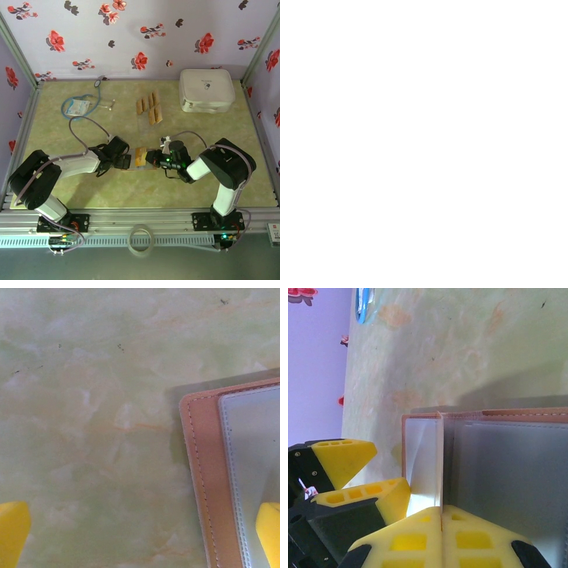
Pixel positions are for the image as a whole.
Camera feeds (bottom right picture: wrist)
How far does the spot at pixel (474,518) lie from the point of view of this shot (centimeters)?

~7.7 centimeters.

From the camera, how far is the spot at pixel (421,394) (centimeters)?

~18.4 centimeters.

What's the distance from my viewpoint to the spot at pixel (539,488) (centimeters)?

~7.9 centimeters.

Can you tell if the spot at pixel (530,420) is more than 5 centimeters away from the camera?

Yes.

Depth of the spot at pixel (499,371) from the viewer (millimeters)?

~109 millimeters.

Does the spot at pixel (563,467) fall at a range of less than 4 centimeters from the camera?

No.

